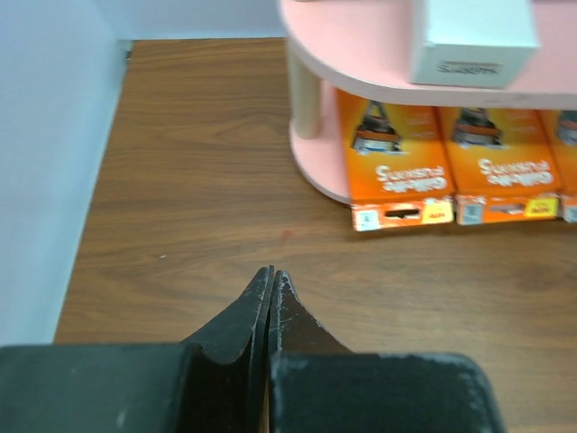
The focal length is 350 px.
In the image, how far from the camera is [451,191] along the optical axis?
33.8 centimetres

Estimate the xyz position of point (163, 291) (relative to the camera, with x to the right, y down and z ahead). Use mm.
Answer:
(-132, 80, 374)

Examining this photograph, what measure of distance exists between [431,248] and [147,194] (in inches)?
12.85

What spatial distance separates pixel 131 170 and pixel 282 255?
0.709 feet

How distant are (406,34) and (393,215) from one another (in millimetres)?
173

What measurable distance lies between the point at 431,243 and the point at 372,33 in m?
0.23

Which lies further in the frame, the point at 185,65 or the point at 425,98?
the point at 185,65

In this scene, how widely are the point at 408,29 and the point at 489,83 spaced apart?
64 mm

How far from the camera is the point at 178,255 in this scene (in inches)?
15.27

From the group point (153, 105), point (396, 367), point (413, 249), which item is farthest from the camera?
point (153, 105)

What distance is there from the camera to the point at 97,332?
14.30 inches

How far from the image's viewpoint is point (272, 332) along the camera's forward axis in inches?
3.26

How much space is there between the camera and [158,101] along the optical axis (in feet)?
1.54

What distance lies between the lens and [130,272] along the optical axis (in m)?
0.38

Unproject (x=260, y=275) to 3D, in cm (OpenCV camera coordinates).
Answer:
(-1.0, 2.2, 13.3)

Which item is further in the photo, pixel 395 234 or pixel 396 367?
pixel 395 234

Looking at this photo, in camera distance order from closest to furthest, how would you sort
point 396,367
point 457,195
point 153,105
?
1. point 396,367
2. point 457,195
3. point 153,105

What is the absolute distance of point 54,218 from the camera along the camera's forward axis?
1.321 ft

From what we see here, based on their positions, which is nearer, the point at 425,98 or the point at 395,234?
the point at 425,98

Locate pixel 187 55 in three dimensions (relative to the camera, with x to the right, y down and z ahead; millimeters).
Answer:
(-142, -225, 496)

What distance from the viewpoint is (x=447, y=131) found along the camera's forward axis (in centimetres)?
36.1

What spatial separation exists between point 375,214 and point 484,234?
0.427 ft

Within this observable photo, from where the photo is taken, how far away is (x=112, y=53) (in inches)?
19.85
